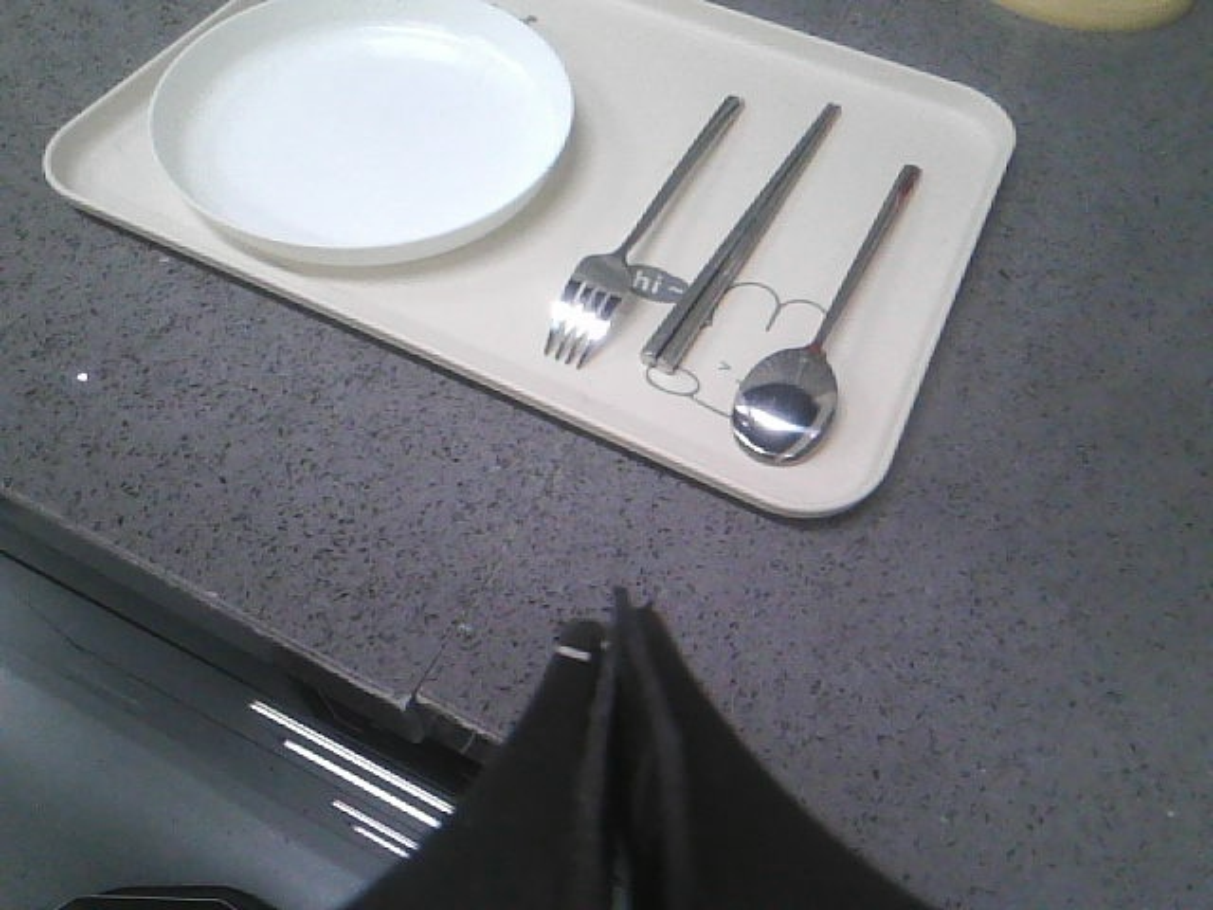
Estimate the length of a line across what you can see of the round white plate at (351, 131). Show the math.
Physical span ≈ 17.8 cm
Edge pixels: (152, 132), (567, 132)
Apparent span = 567 − 152 = 415 px
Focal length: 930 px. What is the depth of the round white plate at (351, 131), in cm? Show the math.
Depth = focal length × physical span ÷ apparent span = 930 × 17.8 ÷ 415 = 39.9 cm
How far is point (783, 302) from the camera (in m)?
0.386
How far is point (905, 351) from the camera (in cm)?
37.3
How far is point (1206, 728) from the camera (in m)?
0.294
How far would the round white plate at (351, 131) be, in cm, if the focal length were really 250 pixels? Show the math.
Depth = focal length × physical span ÷ apparent span = 250 × 17.8 ÷ 415 = 10.7 cm
